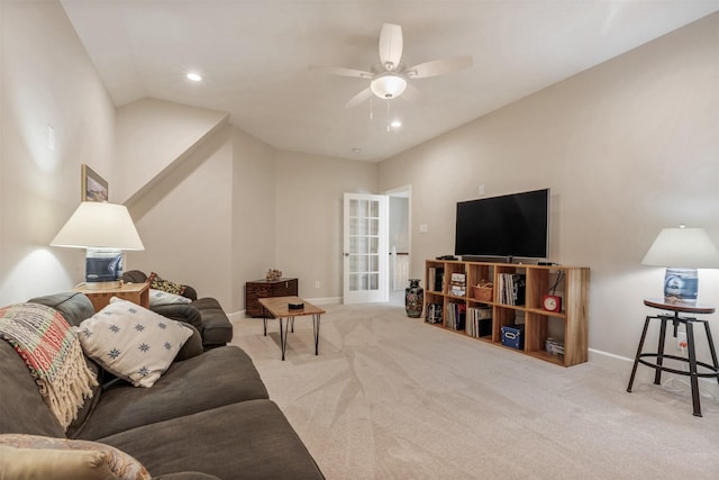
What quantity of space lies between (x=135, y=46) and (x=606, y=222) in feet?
13.8

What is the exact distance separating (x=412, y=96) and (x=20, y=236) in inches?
108

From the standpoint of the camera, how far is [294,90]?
11.2 feet

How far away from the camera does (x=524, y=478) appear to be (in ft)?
4.96

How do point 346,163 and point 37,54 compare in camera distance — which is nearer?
point 37,54

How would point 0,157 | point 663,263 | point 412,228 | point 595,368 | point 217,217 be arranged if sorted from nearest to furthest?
point 0,157
point 663,263
point 595,368
point 217,217
point 412,228

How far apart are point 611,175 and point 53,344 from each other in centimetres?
381

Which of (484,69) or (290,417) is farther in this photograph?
(484,69)

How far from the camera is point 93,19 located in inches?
89.5

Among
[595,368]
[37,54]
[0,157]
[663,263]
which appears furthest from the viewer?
[595,368]

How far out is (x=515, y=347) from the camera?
132 inches

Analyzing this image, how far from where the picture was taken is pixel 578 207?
3.15 metres

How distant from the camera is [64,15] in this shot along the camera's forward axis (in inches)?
84.7

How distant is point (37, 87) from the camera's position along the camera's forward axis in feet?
5.89

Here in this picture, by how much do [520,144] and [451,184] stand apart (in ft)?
3.76

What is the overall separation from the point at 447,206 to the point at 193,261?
11.5 feet

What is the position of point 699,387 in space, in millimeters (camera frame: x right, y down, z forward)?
(2451, 1062, 2400)

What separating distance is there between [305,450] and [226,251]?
378 centimetres

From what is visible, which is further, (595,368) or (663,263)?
(595,368)

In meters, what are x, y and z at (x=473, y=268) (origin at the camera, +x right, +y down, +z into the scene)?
(1.37, 0.34, 4.00)

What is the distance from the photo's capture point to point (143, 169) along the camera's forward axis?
3.68 metres

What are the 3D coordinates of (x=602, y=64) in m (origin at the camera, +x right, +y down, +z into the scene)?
(2.15, -1.55, 2.94)

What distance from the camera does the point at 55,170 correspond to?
2.06 m
